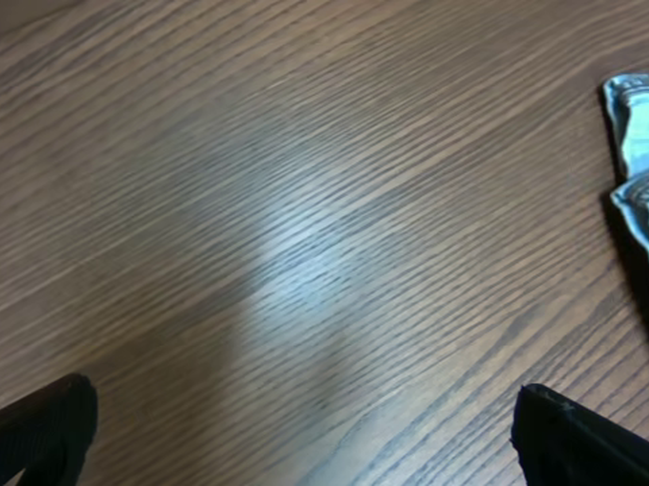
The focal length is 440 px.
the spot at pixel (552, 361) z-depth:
25 centimetres
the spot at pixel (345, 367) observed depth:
23 centimetres
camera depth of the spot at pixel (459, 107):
25 centimetres
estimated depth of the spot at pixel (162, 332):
21 centimetres
